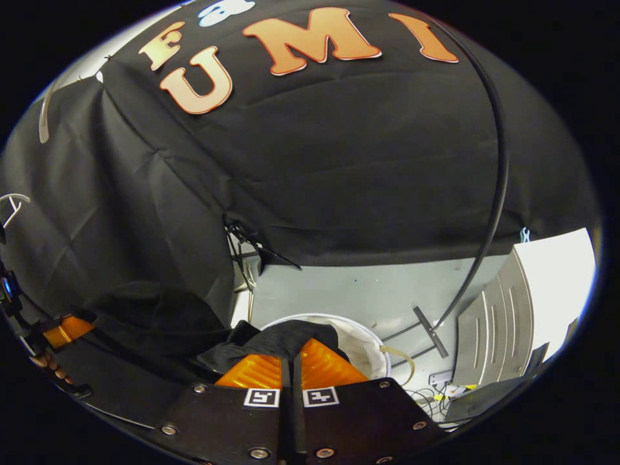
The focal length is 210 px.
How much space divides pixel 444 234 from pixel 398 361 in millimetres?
724

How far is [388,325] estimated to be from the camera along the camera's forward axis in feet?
2.79

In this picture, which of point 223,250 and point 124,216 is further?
point 223,250

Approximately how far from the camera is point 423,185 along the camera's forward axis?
0.73 m

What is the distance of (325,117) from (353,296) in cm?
95.7

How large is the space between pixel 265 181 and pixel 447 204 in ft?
2.76

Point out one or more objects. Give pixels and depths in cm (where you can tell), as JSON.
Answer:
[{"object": "black cable", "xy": [501, 183]}, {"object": "grey floor", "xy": [336, 290], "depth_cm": 110.4}, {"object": "white laundry hamper", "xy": [371, 342]}]

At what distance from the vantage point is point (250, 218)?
1116 mm

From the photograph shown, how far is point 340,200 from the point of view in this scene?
0.88 meters

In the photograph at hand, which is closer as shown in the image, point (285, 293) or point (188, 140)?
point (188, 140)

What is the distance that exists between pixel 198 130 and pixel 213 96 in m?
0.21

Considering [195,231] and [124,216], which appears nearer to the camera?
[124,216]

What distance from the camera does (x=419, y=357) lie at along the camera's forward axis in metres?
0.67

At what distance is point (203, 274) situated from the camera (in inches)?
38.53

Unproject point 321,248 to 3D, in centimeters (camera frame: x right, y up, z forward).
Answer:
(7.0, -10.3, 118.1)

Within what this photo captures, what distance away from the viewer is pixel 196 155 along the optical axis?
0.85 m

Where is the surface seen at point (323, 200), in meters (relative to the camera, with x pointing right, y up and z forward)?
(0.063, 0.160, 0.901)

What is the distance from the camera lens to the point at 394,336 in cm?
80.0
